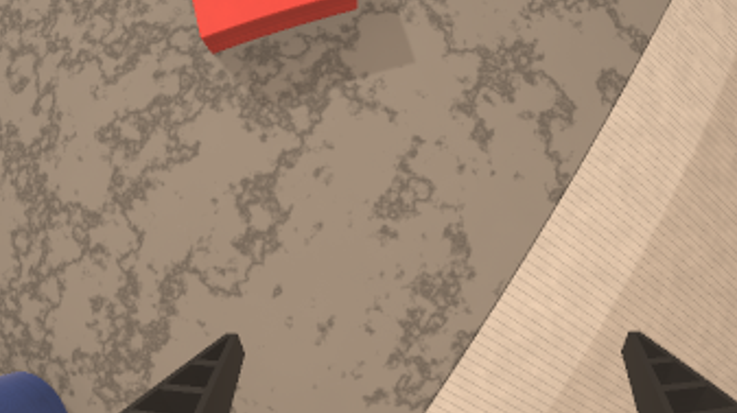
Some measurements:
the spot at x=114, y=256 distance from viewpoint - 24 cm.
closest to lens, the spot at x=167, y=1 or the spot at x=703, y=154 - The spot at x=167, y=1.
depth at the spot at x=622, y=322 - 115 cm.
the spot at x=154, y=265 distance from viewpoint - 24 cm.
